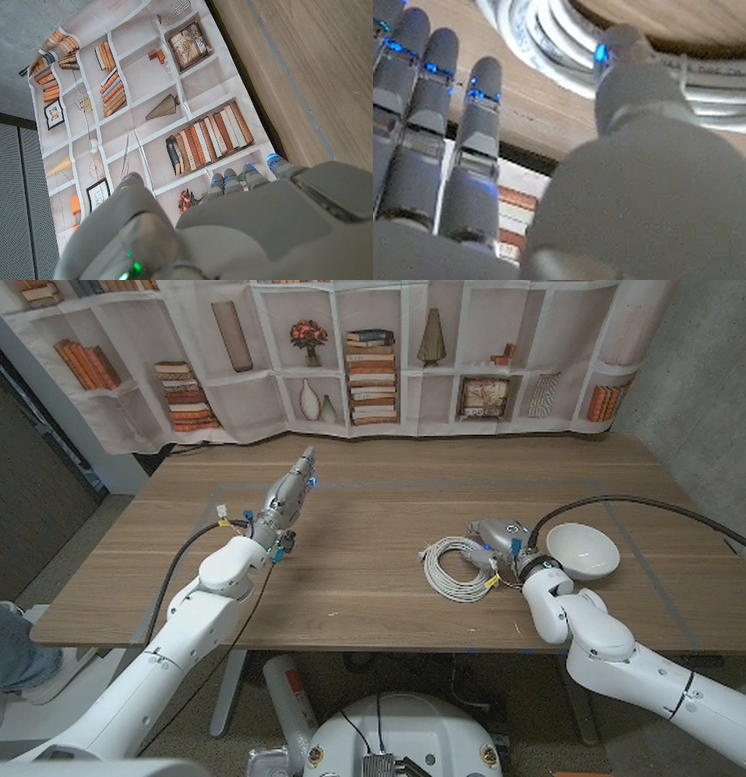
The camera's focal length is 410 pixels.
From the camera's viewpoint, the closer of point (613,17) and point (530,95) is point (613,17).
Depth-wise, of point (707,114) and point (541,181), the nearer is point (707,114).
The Euclidean distance from point (444,0) to point (613,17) measures 0.084 m.
From the look of it, point (574,138) is 0.450 m from the camera.
In this image, the depth of point (444,0) is roughly 0.199 m.
From the lens, point (588,80) is about 0.179 m away.
